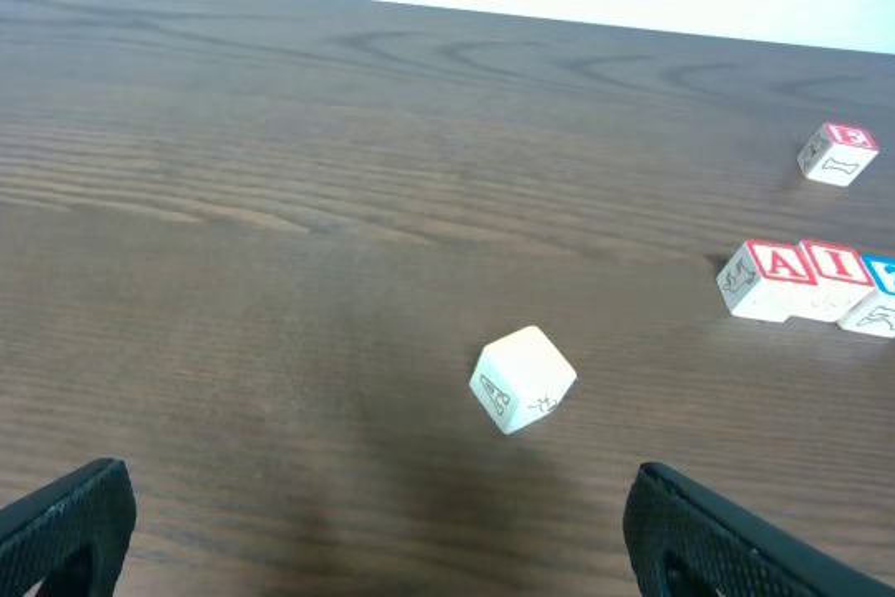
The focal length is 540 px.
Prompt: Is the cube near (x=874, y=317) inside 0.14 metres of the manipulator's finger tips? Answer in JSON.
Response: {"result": false}

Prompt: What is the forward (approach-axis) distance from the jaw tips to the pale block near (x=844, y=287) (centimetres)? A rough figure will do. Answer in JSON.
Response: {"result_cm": 18}

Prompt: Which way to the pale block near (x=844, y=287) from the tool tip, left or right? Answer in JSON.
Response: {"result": "right"}

